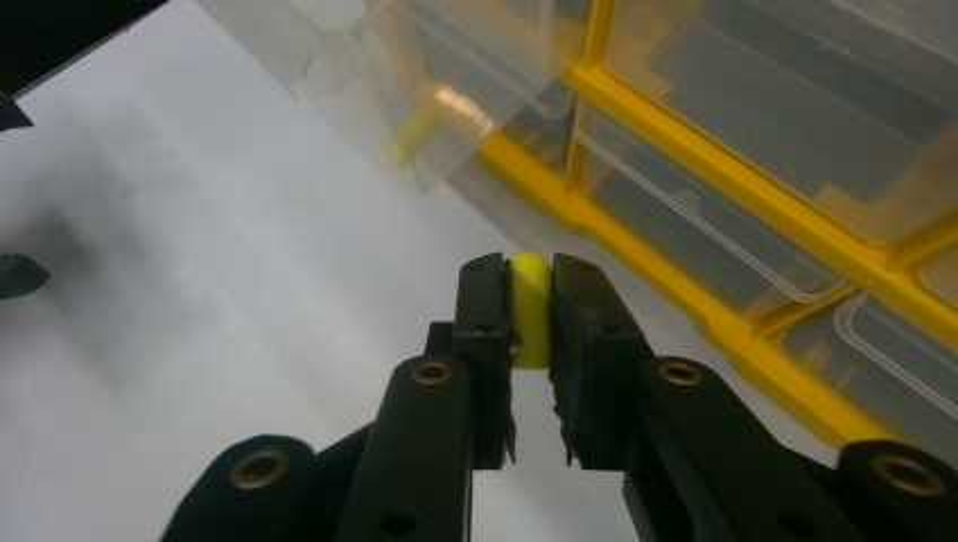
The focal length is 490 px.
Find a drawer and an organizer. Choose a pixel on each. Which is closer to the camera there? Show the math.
Drawer: at (730, 249), depth ~ 18.6 cm
Organizer: at (416, 71), depth ~ 12.5 cm
Compare the depths: 12.5 < 18.6
Answer: organizer
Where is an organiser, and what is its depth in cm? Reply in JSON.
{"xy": [812, 82], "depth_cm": 13.2}
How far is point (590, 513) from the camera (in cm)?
24.1
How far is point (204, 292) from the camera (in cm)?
30.2
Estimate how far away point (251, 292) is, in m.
0.299
